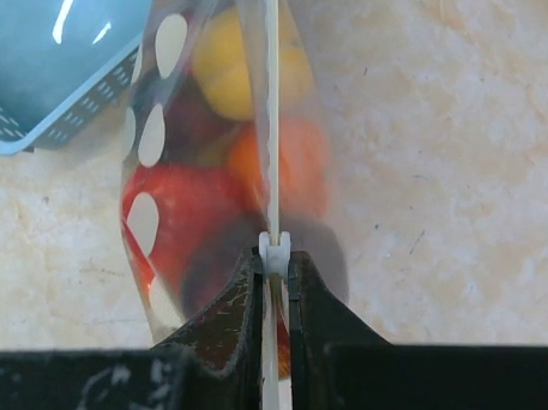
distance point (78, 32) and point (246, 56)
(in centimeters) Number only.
25.0
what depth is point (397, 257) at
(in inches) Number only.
15.7
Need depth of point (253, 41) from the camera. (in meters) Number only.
0.157
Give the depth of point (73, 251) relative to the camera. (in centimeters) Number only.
36.1
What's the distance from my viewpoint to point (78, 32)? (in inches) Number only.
14.1
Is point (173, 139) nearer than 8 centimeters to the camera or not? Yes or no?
No.
